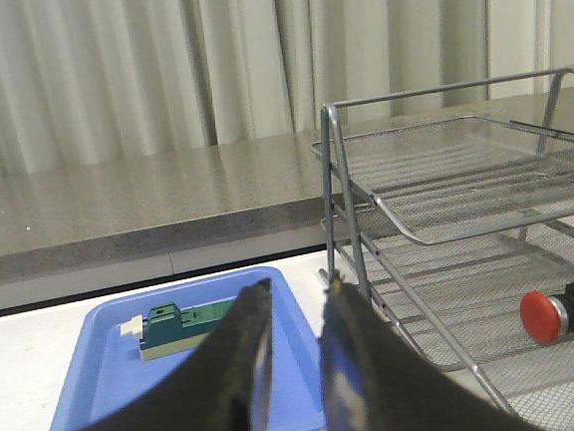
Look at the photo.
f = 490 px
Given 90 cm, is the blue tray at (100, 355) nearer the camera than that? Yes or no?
yes
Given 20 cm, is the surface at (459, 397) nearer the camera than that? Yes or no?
yes
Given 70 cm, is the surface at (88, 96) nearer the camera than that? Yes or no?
no
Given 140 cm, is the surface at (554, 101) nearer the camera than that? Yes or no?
yes
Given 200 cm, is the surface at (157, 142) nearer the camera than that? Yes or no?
yes
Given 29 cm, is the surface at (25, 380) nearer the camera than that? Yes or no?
no
